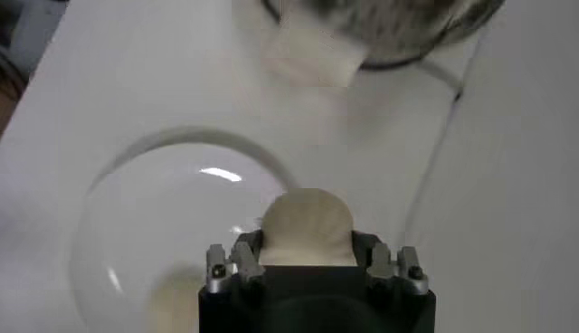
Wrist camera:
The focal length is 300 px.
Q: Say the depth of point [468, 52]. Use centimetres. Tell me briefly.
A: 57.0 cm or so.
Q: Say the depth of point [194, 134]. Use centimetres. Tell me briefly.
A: 46.6 cm or so.
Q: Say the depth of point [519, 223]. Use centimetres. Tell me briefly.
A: 38.0 cm or so.
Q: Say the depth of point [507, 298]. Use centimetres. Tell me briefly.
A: 35.4 cm or so.
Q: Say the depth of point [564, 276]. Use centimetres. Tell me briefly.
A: 33.7 cm or so.
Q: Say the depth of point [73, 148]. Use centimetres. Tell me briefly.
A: 41.8 cm or so.
